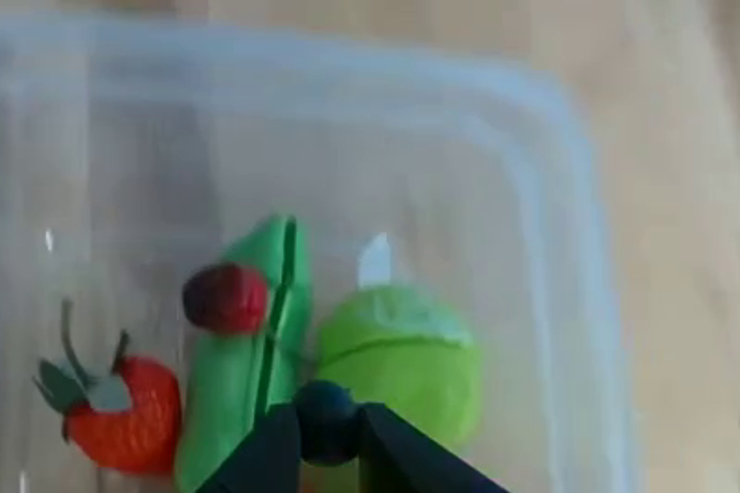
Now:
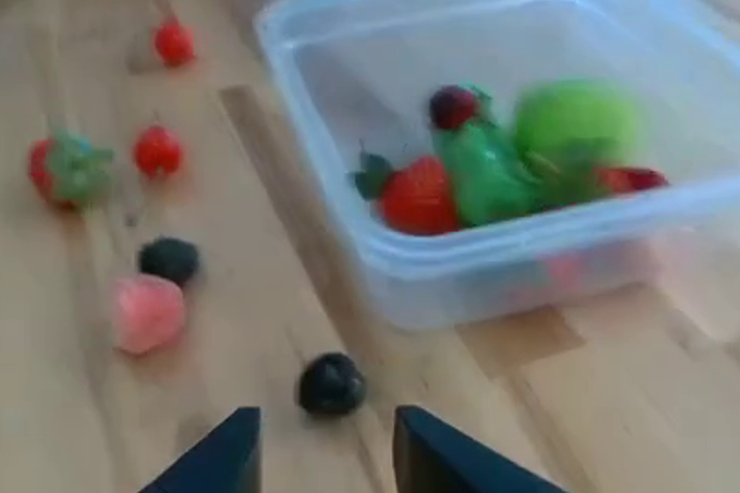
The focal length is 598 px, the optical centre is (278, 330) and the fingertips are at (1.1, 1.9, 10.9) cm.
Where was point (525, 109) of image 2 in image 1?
[326, 318]
